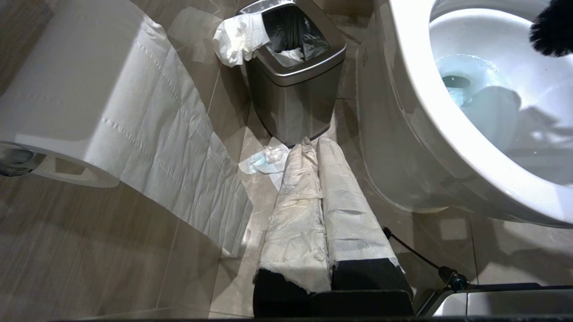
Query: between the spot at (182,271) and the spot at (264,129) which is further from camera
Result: spot at (264,129)
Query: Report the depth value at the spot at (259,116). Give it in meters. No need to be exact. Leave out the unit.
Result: 0.77
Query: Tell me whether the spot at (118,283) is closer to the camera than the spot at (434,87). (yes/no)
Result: yes
